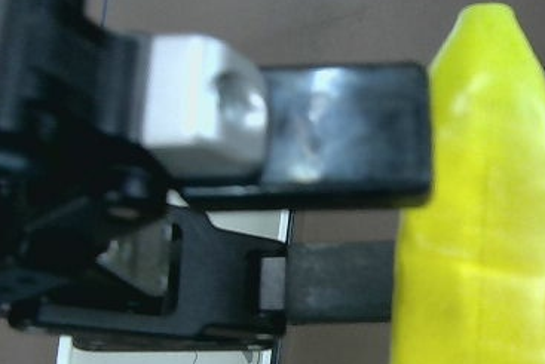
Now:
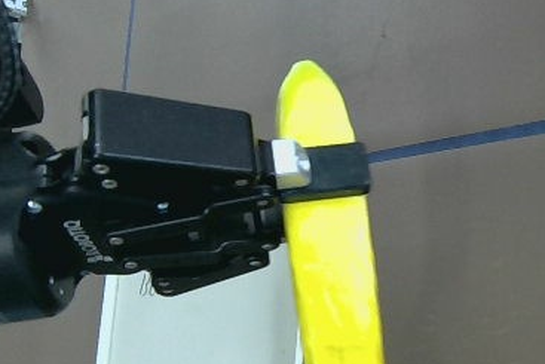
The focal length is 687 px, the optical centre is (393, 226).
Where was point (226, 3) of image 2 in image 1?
out of view
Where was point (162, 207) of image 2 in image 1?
moved
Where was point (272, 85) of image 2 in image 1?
[256, 25]
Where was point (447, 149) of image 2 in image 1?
hidden
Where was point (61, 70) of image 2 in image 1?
hidden
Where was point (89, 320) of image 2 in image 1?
hidden
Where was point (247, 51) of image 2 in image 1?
out of view
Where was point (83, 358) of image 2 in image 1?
hidden
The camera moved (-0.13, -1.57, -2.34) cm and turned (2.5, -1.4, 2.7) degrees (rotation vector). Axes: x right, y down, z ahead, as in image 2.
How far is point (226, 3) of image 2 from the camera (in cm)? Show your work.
In image 1: out of view, so can't triangulate
Depth by eye ~ 79.3 cm
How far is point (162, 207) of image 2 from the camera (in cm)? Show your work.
In image 1: it moved, so can't triangulate
Depth by eye ~ 27.1 cm
